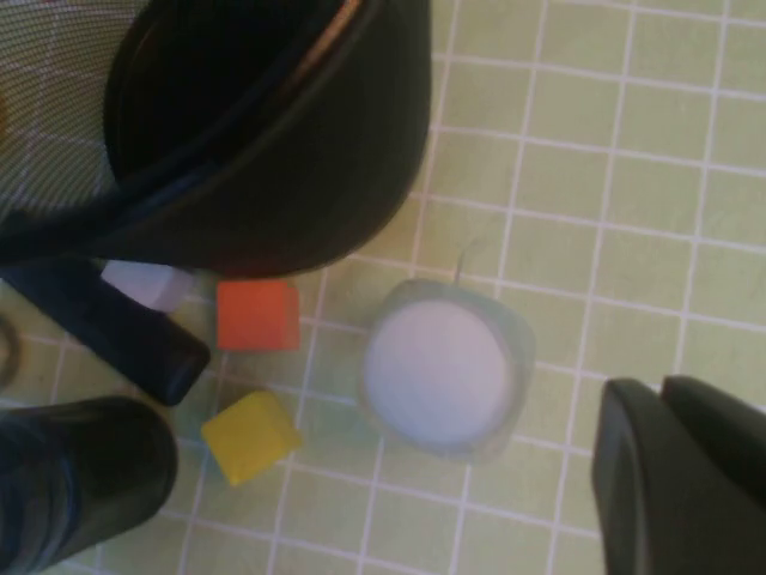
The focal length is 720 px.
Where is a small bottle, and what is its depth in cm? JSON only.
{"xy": [89, 467], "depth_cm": 32.4}
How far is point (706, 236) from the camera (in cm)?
36.9
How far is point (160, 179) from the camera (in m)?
0.152
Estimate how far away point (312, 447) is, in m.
0.389
